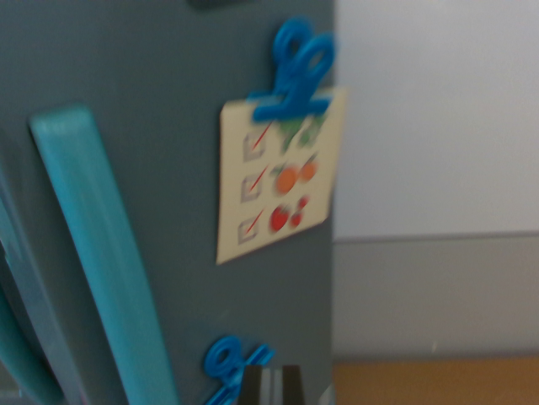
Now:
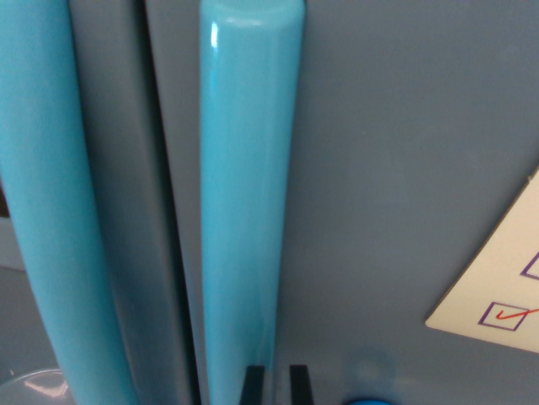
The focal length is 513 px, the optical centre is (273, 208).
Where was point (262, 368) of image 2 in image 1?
on the gripper
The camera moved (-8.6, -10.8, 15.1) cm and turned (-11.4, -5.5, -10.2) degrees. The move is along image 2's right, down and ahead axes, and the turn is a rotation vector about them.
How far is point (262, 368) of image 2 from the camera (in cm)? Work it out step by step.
Same point in image 1: it moves with the camera, so can't triangulate
Depth by eye ~ 14.4 cm
